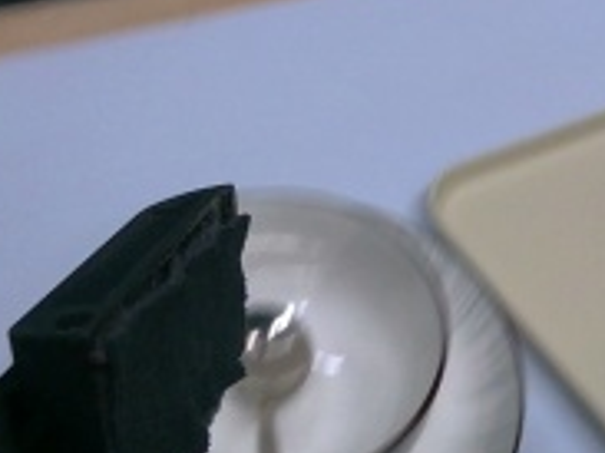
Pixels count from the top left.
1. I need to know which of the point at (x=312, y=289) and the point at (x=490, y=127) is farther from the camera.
point at (x=490, y=127)
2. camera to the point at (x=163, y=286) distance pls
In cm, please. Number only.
8.0
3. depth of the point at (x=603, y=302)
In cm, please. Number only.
31.2
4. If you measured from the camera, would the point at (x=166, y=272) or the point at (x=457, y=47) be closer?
point at (x=166, y=272)
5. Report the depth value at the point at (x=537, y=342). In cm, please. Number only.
29.3
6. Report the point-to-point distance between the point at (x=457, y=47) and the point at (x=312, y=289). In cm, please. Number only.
27.3
